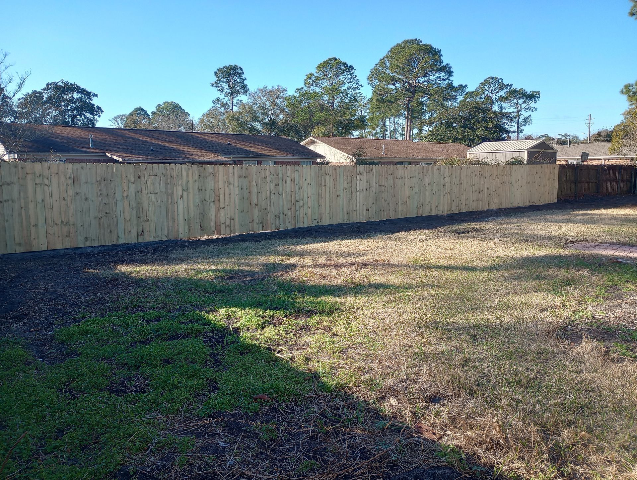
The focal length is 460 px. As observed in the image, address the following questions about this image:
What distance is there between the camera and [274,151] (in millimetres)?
27672

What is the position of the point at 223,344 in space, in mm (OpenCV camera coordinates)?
(-851, 934, 4098)

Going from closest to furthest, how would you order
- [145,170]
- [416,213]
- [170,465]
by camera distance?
[170,465] < [145,170] < [416,213]

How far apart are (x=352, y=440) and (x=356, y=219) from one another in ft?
35.2

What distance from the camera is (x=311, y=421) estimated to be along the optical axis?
2.88 meters

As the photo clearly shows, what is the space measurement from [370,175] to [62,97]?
4848 centimetres

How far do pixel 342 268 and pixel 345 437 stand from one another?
178 inches

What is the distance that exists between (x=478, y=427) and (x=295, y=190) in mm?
9657

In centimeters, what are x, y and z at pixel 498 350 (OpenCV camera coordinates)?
(150, 92, 384)

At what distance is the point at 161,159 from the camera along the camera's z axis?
21.5 meters

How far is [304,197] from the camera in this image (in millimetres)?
12156

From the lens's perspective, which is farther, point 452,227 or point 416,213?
point 416,213

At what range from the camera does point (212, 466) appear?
2457mm

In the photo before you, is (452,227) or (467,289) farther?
(452,227)

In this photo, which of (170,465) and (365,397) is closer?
(170,465)

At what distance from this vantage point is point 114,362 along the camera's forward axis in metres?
3.70

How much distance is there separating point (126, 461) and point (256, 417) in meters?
0.79

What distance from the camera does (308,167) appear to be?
12.1 metres

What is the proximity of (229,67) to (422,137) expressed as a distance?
24.8 meters

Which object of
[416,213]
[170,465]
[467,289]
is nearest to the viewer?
[170,465]

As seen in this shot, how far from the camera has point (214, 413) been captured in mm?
2971

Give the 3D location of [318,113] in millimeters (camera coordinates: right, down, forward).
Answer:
(-16, -12194, 44375)

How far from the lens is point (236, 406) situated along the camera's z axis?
3049 mm
